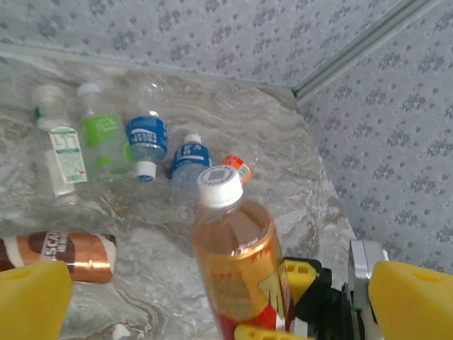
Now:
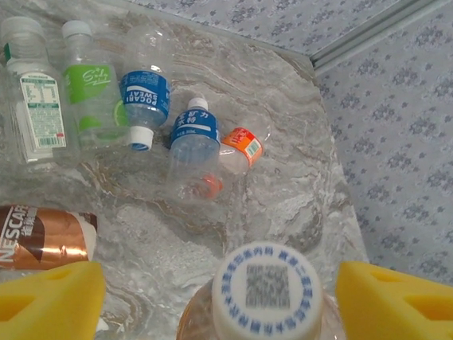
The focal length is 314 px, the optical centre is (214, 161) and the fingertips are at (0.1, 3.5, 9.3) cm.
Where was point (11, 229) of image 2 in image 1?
[49, 248]
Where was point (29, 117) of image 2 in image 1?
[58, 160]
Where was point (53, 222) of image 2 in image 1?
[81, 241]
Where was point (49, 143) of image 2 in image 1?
[74, 179]
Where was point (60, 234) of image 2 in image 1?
[87, 251]
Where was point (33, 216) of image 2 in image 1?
[65, 237]
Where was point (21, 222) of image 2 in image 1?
[56, 242]
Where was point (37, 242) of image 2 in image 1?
[70, 257]
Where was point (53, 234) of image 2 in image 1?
[82, 251]
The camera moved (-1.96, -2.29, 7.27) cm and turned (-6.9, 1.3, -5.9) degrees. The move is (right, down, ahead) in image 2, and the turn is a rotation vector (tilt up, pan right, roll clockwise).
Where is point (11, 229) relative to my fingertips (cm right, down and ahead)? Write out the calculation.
Match in image 1: (49, 248)
Lens distortion: small
Without the rotation = (49, 248) rotated by (6.9, -1.3, 5.9) degrees = (38, 192)
Disparity in y = 192 - 229 = -37 px
Pixels from centre = 192 - 161 = 31 px
Depth = (focal length · move down - pixels from centre · move ahead) / disparity = (314 · (-2.29) - 31 · 7.27) / (-37) = (-719.06 - 225.37) / (-37) = -944.43 / (-37) = 25.5 cm
Right of the camera ≈ -16.8 cm
Down from the camera ≈ 5.6 cm
Offset = (right, down, depth) - fingertips = (-16.8, 5.6, 25.5) - (0.1, 3.5, 9.3) = (-16.9, 2.1, 16.2) cm
Between the fingers? no
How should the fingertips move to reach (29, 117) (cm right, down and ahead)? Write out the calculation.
Match in image 1: (58, 160)
Lens distortion: small
Without the rotation = (58, 160) rotated by (6.9, -1.3, 5.9) degrees = (50, 105)
Disparity in x = 50 - 29 = 21 px
Pixels from centre = 50 - 214 = -164 px
Depth = (focal length · move right - pixels from centre · move ahead) / disparity = (314 · (-1.96) - (-164) · 7.27) / 21 = (-615.44 - (-1192.28)) / 21 = 576.84 / 21 = 27.5 cm
Right of the camera ≈ -16.5 cm
Down from the camera ≈ -3.9 cm
Offset = (right, down, depth) - fingertips = (-16.5, -3.9, 27.5) - (0.1, 3.5, 9.3) = (-16.6, -7.4, 18.2) cm
Between the fingers? no
